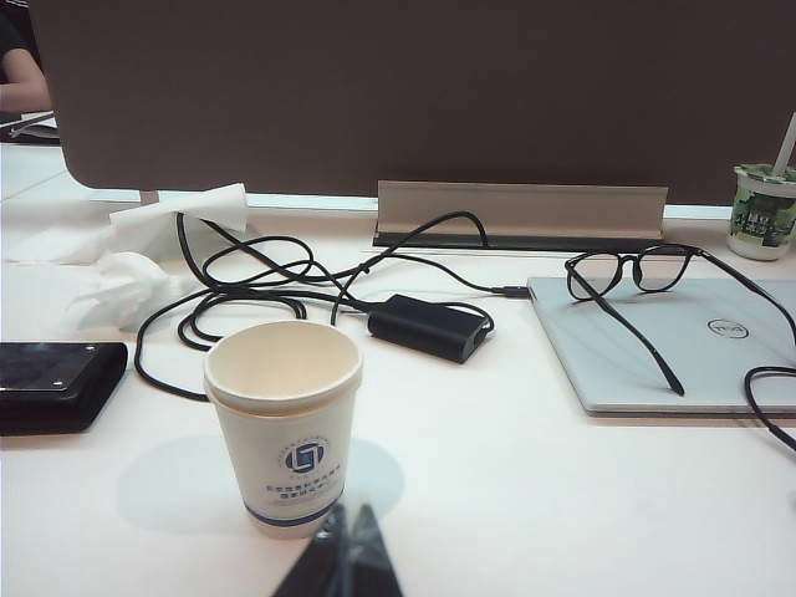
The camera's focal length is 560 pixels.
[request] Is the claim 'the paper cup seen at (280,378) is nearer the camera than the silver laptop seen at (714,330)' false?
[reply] No.
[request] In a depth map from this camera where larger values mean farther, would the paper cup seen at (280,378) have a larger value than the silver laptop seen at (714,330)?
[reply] No.
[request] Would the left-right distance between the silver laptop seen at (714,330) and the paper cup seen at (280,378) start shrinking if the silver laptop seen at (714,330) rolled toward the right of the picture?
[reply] No.
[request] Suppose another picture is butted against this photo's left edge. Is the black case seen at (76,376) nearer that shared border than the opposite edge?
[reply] Yes.
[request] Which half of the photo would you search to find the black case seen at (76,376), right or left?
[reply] Left.
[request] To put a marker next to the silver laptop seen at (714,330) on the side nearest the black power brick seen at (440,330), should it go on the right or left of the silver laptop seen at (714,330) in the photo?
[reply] Left.
